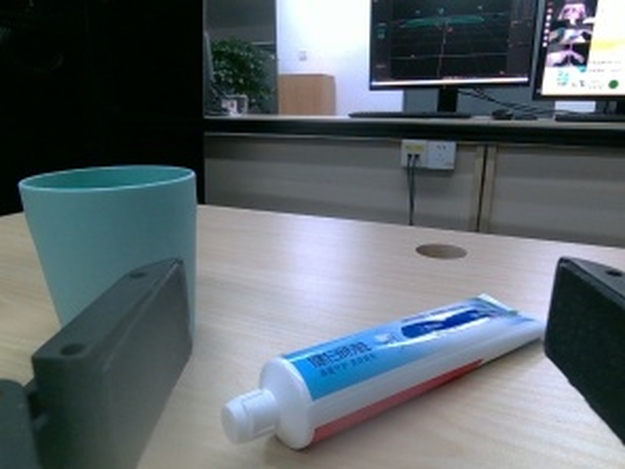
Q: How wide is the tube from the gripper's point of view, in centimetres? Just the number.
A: 3.4
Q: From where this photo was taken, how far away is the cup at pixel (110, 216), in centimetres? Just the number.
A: 21.0
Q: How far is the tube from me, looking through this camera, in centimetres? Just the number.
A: 18.5
